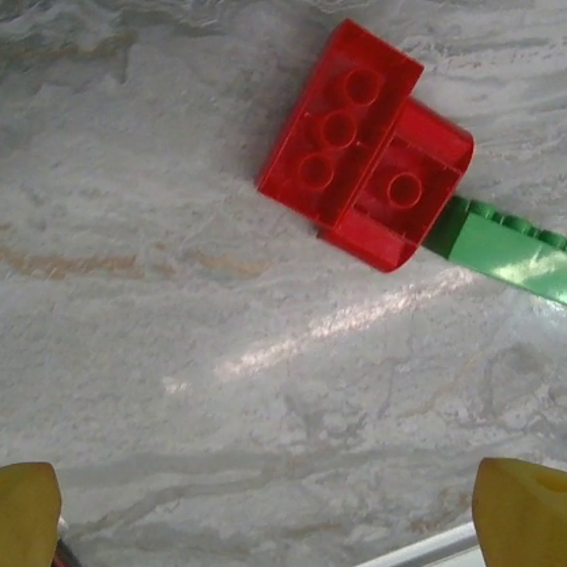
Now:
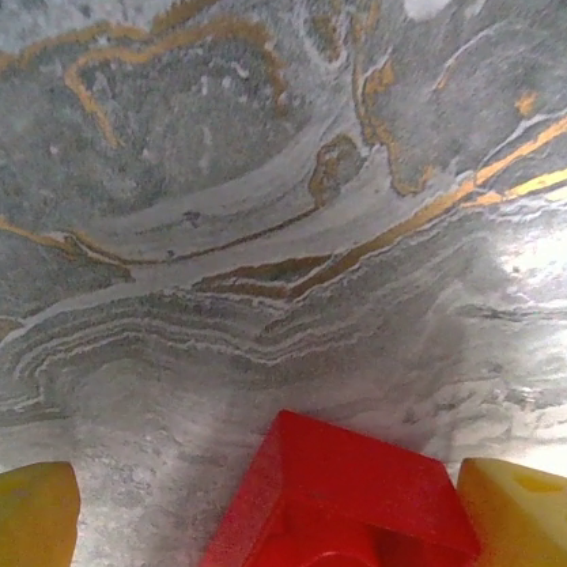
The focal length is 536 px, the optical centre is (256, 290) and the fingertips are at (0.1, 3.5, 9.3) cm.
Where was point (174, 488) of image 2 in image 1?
[270, 89]
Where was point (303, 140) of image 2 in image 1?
out of view
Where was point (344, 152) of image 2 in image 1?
out of view
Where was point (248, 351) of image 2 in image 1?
[320, 3]
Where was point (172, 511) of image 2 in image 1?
[266, 105]
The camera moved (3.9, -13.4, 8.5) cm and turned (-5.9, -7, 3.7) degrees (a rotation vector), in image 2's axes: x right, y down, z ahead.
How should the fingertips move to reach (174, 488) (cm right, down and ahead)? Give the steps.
Match in image 1: (270, 89)
Lens distortion: small
Corrected for the turn = (270, 89) rotated by (5.9, 7, -3.7) degrees = (323, 18)
Parallax in y = 18 - 488 = -470 px
Pixels from centre = 18 - 290 = -272 px
Depth = (focal length × move down - pixels from centre × move ahead) / parallax = (536 × (-13.4) - (-272) × 8.5) / (-470) = (-7182.4 - (-2312)) / (-470) = -4870.4 / (-470) = 10.4 cm
Right of the camera = (x - centre x) × depth / focal length = (174 - 256) × 10.4 / 536 = -1.6 cm
Down from the camera = (y - centre y) × depth / focal length = (488 - 290) × 10.4 / 536 = 3.8 cm
Offset = (right, down, depth) - fingertips = (-1.6, 3.8, 10.4) - (0.1, 3.5, 9.3) = (-1.7, 0.3, 1.1) cm
Would closing now pinch that exact spot? maybe
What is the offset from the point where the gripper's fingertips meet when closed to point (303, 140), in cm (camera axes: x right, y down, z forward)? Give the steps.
Match in image 1: out of view, so can't triangulate
Depth ≈ 7.6 cm
Right of the camera = (x - centre x) × depth / focal length = (303 - 256) × 7.6 / 536 = 0.7 cm
Down from the camera = (y - centre y) × depth / focal length = (140 - 290) × 7.6 / 536 = -2.1 cm
Offset = (right, down, depth) - fingertips = (0.7, -2.1, 7.6) - (0.1, 3.5, 9.3) = (0.6, -5.6, -1.7) cm
Would closing now pinch that exact spot? no
